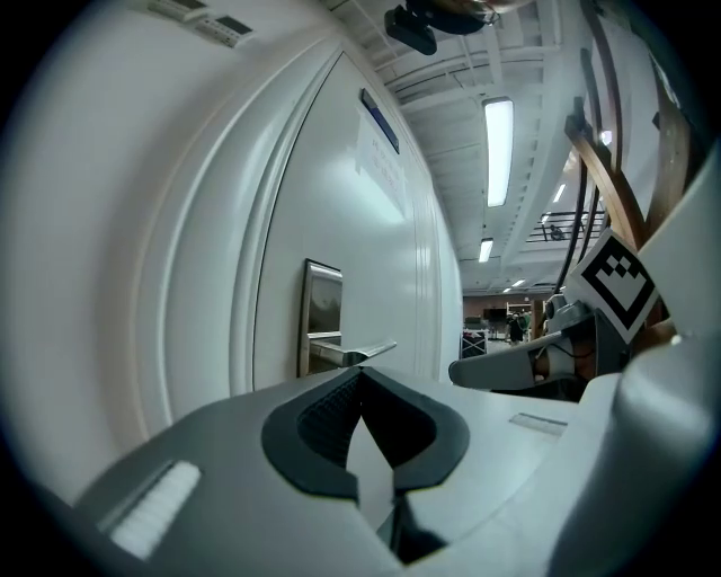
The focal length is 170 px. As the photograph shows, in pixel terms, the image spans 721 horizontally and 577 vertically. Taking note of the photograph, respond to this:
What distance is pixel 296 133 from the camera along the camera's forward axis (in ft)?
0.650

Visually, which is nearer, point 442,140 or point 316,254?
point 316,254

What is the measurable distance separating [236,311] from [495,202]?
1990 mm

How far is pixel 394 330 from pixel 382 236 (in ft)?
0.802

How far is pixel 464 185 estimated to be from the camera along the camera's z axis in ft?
4.994

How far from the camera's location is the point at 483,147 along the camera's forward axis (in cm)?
102.0

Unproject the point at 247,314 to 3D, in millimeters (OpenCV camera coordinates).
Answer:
(-112, 28, 151)

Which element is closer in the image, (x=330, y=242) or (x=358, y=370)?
(x=358, y=370)

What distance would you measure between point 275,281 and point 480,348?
3.630m

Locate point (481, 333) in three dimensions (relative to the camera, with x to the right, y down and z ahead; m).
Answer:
(2.305, 0.884, 2.781)

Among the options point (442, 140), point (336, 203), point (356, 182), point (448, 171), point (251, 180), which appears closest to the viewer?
point (251, 180)

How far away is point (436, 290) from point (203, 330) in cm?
93.5

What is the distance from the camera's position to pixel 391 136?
0.522m

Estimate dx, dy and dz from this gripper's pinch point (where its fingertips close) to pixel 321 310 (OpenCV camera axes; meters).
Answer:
(-0.060, -0.021, 0.117)

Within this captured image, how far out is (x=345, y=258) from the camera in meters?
0.288

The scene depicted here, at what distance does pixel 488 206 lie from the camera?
1.369m

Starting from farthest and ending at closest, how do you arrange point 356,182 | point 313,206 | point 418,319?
point 418,319 → point 356,182 → point 313,206

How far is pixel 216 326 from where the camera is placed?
0.396ft

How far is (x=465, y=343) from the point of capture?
2899 millimetres

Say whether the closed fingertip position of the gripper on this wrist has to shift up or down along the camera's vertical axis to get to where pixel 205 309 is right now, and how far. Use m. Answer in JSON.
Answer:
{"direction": "up", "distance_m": 0.034}

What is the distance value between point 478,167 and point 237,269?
201.7cm

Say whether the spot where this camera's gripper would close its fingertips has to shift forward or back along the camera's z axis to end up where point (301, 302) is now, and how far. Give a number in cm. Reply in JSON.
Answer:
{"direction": "forward", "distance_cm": 10.1}

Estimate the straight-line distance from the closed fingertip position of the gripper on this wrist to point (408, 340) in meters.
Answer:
0.443

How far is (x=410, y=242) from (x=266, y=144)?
0.513 m

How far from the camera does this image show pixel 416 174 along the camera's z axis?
30.28 inches

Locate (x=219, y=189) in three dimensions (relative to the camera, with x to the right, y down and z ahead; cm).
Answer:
(-12.7, -8.7, 11.6)

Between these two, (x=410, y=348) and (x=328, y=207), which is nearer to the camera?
(x=328, y=207)
